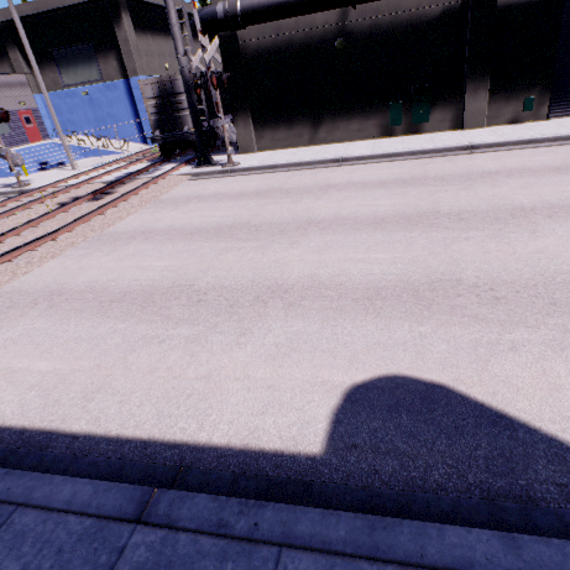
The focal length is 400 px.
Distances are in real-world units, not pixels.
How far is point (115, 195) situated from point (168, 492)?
608 inches

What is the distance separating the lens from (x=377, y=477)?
3.61 meters

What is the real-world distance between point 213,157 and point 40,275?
547 inches

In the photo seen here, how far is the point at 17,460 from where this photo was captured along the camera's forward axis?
14.3 ft

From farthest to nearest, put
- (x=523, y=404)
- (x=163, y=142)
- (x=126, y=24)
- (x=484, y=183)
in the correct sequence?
(x=126, y=24) > (x=163, y=142) > (x=484, y=183) > (x=523, y=404)

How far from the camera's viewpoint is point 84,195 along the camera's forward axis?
53.7 feet

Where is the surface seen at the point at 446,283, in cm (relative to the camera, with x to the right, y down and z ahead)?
(273, -1, 664)

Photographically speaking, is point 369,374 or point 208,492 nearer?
point 208,492

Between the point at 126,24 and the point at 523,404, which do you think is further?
the point at 126,24

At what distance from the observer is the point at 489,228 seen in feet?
27.9

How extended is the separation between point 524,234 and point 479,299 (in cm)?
294

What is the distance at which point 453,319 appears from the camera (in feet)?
18.7

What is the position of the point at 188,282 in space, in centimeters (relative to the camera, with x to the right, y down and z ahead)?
(-198, -4, 817)

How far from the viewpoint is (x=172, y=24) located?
17026mm

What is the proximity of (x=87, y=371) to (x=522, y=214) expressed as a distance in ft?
30.5

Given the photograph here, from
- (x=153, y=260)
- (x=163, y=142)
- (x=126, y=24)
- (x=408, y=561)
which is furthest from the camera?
(x=126, y=24)

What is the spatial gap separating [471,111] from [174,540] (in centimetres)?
2016

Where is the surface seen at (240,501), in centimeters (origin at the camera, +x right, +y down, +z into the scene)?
(-37, 183, 328)

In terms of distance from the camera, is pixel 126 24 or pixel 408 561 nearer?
pixel 408 561

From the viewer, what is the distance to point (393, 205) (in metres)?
10.8

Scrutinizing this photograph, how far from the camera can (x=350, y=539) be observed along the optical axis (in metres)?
2.87

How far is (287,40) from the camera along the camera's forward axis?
18.6 m

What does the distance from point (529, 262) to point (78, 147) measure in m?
33.9
